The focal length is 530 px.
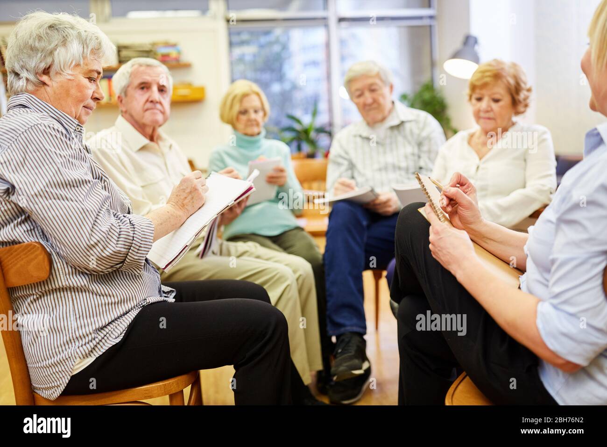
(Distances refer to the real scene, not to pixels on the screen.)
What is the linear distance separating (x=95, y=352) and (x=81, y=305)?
108 millimetres

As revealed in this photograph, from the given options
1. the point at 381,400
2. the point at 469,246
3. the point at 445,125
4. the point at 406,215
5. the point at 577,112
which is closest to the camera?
the point at 469,246

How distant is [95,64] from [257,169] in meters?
1.05

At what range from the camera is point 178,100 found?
5.32 meters

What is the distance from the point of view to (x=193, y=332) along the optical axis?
1.19 metres

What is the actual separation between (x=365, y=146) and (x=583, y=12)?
168 centimetres

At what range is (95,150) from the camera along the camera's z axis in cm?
179

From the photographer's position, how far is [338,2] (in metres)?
5.59

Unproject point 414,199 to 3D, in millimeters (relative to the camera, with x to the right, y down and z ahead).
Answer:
(417, -88, 1979)

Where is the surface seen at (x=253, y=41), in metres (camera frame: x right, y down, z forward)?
(-0.53, -1.93, 5.60)

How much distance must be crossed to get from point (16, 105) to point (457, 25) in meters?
4.74

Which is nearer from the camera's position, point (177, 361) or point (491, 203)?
point (177, 361)

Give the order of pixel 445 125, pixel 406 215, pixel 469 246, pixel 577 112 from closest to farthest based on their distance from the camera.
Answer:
pixel 469 246 → pixel 406 215 → pixel 577 112 → pixel 445 125

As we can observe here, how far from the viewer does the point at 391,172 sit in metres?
2.52

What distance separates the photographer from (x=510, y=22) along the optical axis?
404 centimetres

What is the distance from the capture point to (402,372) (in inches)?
52.4

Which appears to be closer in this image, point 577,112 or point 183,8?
point 577,112

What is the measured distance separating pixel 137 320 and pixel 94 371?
14cm

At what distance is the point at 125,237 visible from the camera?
1122 mm

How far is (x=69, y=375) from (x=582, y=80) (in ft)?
9.43

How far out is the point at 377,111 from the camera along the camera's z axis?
258 cm

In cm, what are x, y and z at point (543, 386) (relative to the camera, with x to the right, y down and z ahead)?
(44, 30, 96)

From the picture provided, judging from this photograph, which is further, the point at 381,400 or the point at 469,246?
the point at 381,400
